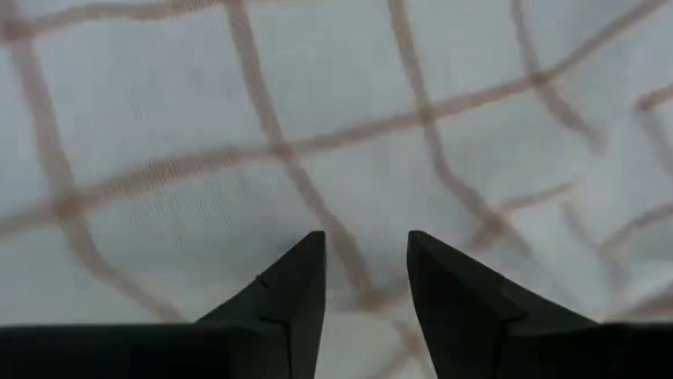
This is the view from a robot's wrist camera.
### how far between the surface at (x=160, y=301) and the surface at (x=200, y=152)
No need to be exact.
2 inches.

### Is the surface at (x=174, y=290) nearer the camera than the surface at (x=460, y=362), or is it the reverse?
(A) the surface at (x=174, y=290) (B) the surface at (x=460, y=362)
B

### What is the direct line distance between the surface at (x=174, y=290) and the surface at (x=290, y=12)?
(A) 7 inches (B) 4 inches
B

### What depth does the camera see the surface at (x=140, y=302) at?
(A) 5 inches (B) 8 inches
A

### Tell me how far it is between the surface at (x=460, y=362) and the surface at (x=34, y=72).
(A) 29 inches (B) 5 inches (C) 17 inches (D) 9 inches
B

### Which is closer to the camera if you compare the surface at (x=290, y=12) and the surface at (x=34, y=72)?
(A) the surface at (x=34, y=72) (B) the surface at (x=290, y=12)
A

